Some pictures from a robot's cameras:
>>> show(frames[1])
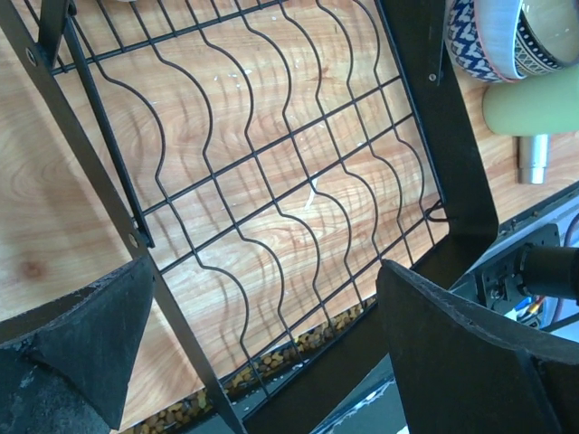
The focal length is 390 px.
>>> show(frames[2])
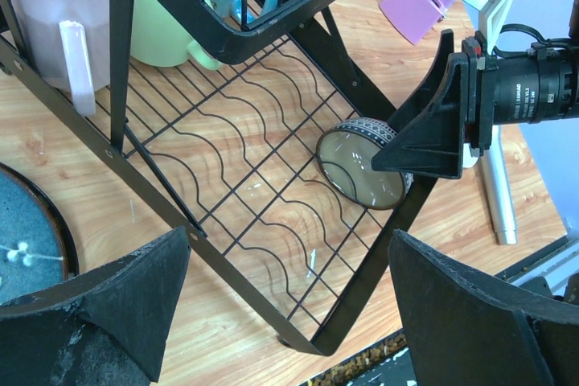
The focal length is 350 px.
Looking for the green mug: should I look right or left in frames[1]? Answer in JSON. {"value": "right"}
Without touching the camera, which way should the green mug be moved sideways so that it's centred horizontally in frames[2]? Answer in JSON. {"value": "right"}
